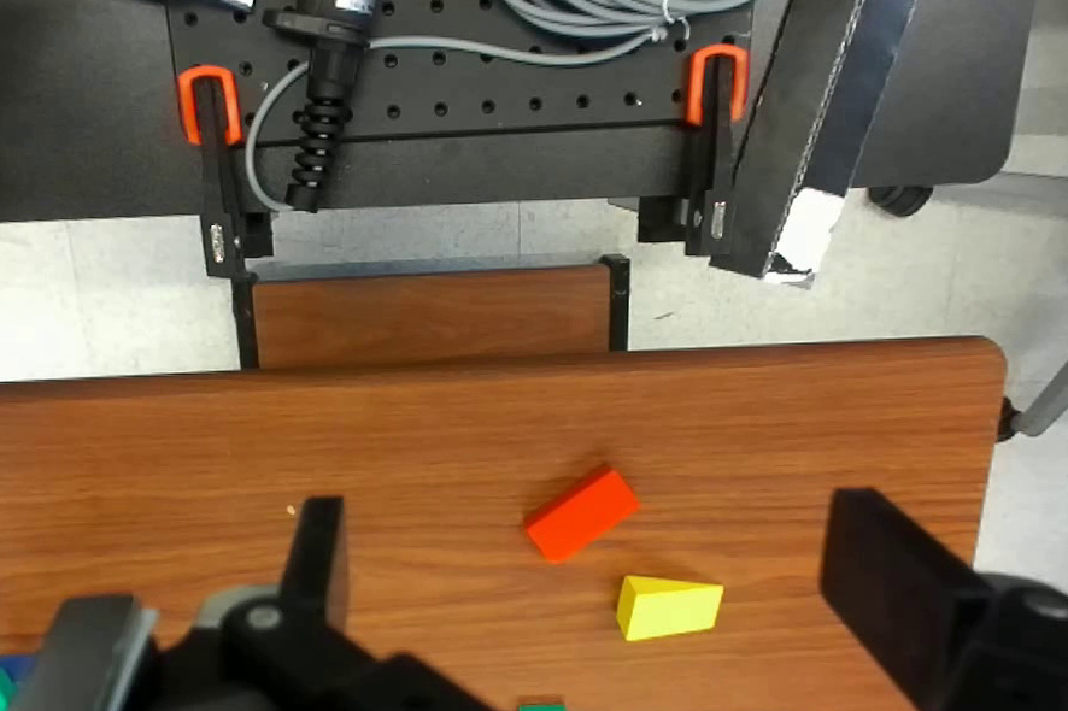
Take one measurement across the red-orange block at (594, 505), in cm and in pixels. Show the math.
Real size ≈ 6.2 cm
Edge pixels: (536, 545), (626, 484)
Size in pixels = √((626 - 536)² + (545 - 484)²) = 109 px
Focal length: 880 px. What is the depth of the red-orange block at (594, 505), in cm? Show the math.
Distance from the camera = focal length × real size / size in pixels = 880 × 6.2 / 109 = 50.1 cm
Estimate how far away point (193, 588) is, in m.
0.524
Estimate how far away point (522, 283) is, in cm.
112.2
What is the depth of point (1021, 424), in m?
1.324
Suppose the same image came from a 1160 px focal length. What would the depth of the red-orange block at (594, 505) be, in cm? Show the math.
Distance from the camera = focal length × real size / size in pixels = 1160 × 6.2 / 109 = 66.0 cm
